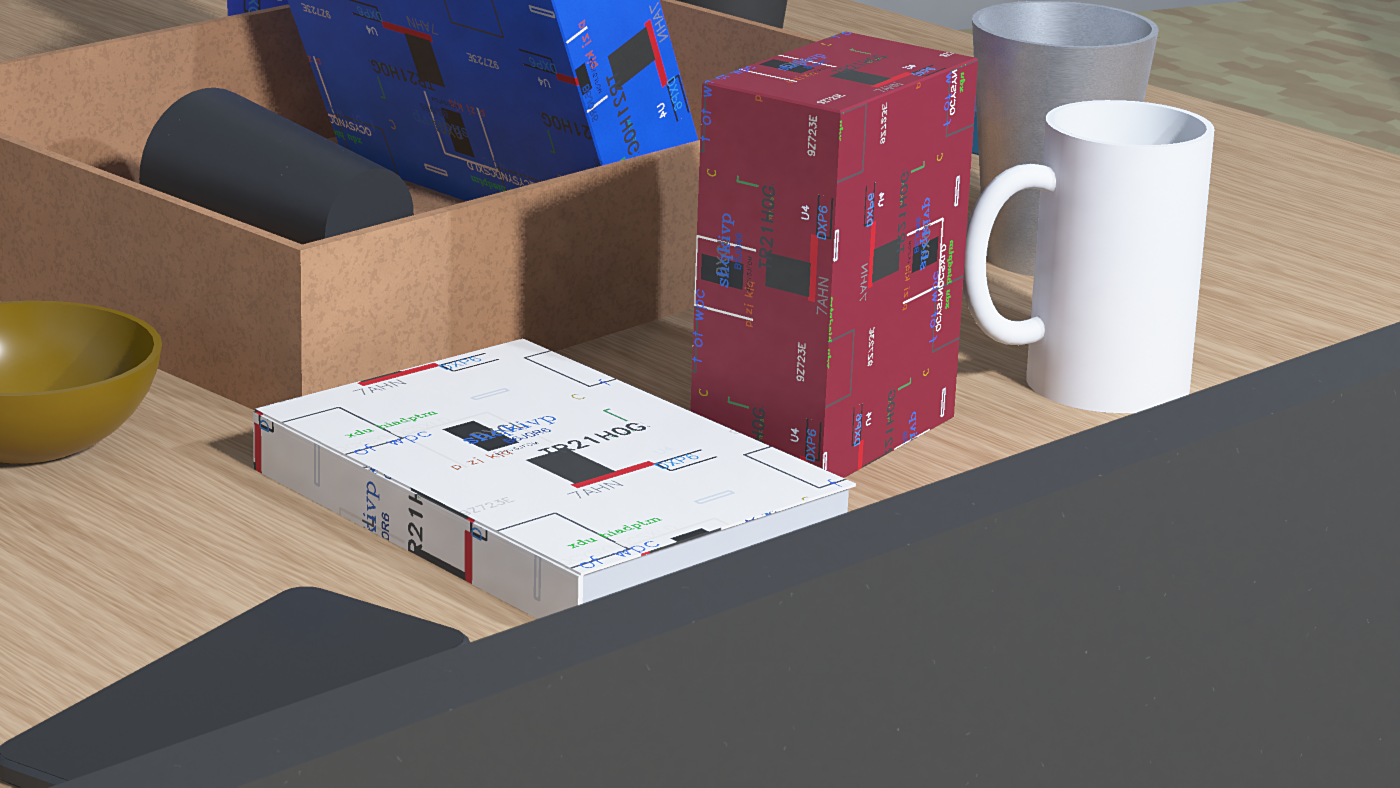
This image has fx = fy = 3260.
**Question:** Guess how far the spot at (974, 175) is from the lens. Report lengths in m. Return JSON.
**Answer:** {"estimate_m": 1.64}

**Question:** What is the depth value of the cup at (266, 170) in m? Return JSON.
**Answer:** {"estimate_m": 1.41}

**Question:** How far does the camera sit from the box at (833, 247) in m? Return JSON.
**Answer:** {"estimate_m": 1.21}

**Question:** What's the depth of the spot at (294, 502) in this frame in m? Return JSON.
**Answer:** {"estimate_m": 1.22}

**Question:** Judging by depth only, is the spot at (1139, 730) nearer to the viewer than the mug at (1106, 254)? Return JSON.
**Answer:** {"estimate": true}

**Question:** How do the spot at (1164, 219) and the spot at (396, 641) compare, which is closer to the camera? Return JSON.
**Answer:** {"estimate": "spot at (396, 641)"}

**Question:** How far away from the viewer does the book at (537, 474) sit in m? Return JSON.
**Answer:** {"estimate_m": 1.19}

